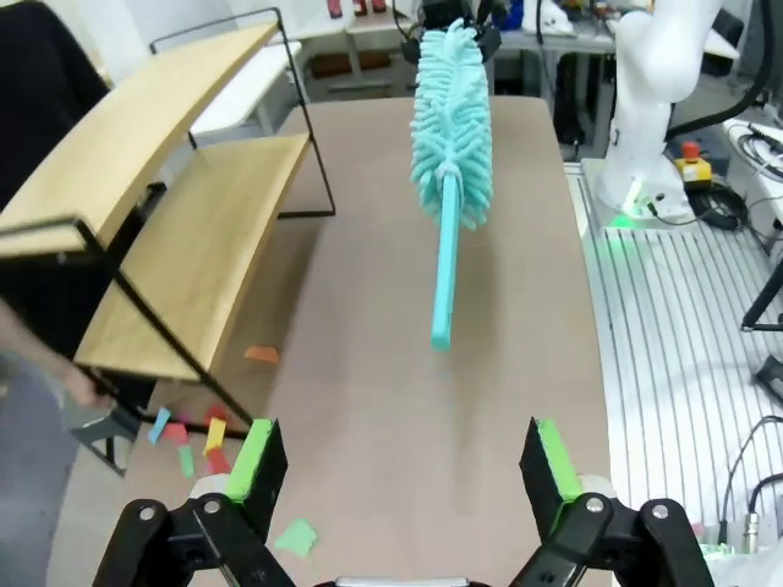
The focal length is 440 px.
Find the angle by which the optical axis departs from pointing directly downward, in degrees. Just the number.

39

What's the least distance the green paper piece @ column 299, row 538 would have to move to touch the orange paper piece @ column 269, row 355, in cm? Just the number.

21.2

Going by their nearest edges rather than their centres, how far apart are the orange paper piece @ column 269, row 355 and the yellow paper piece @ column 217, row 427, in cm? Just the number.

9.8

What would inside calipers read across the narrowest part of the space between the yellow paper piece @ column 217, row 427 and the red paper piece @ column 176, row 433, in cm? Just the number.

3.1

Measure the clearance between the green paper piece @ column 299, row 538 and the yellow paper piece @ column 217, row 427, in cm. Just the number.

13.9

